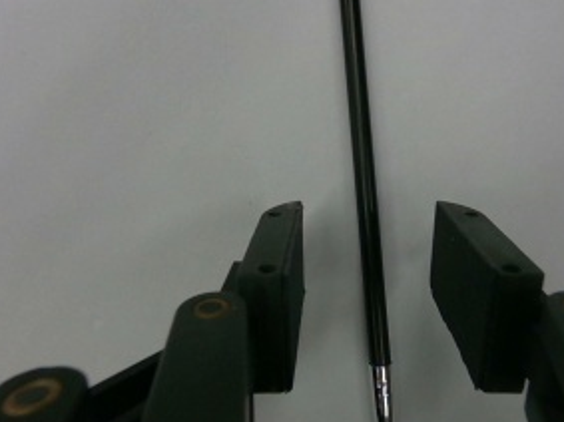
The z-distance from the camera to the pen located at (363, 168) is 12 centimetres.
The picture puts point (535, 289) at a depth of 6 centimetres.
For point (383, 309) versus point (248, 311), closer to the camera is point (248, 311).
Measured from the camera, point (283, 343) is 7 centimetres away.
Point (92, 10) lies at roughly 13 centimetres from the camera.
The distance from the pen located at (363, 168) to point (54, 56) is 9 centimetres.
